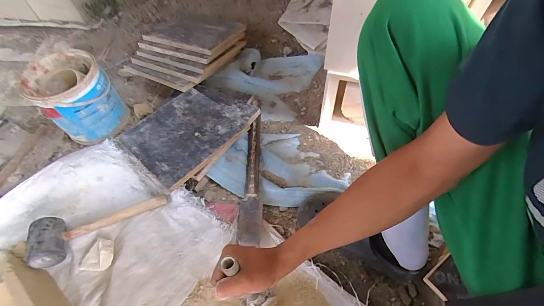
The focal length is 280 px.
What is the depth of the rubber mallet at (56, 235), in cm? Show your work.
Opposite edges: (28, 229), (169, 202)
Real size ≈ 32.7 cm
Apparent size = √((169 - 28)² + (229 - 202)²) = 144 px
Depth = focal length · real size / apparent size = 280 · 32.7 / 144 = 63.6 cm
